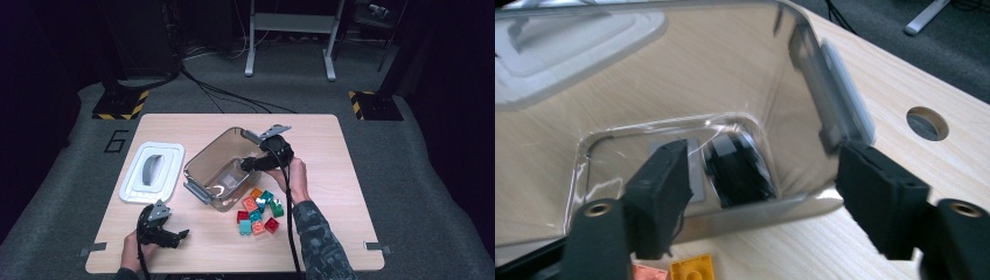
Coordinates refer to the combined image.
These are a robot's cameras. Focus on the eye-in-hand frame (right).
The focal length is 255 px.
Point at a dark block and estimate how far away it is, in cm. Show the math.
Location: (737, 169)
Edge pixels: (710, 181), (762, 158)
Size in pixels = sqrt((762 - 710)^2 + (181 - 158)^2) = 57 px
Real size ≈ 5.7 cm
Distance = focal length * real size / size in pixels = 255 * 5.7 / 57 = 25.5 cm
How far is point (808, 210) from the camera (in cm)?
11.4
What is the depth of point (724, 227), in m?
0.111
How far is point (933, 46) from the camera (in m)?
1.355
